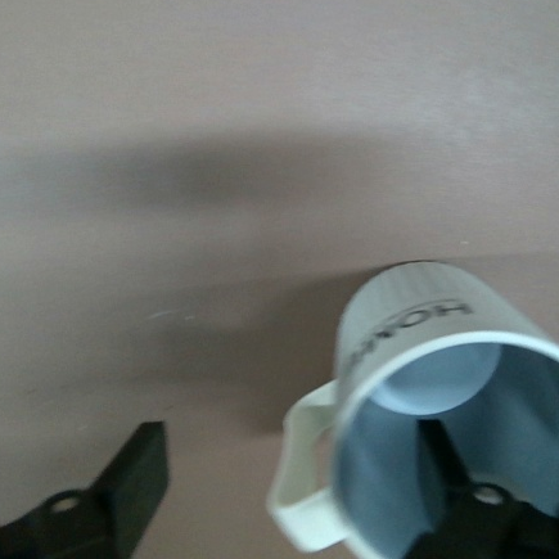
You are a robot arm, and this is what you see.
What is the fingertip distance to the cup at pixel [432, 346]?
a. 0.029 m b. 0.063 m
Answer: b.
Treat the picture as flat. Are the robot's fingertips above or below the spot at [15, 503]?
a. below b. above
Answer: b.
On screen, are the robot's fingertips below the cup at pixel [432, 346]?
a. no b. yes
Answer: b.
